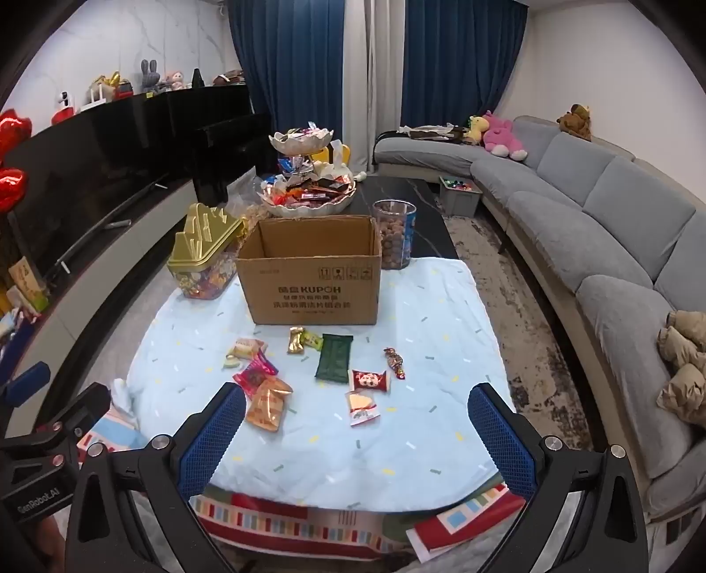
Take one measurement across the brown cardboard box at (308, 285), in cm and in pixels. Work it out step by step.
Actual size ≈ 20.3 cm
Edge pixels: (308, 218), (309, 324)
Size in the image = √((309 − 308)² + (324 − 218)²) = 106 px
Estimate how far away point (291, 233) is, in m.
0.519
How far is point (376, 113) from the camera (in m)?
2.166
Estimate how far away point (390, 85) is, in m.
2.011
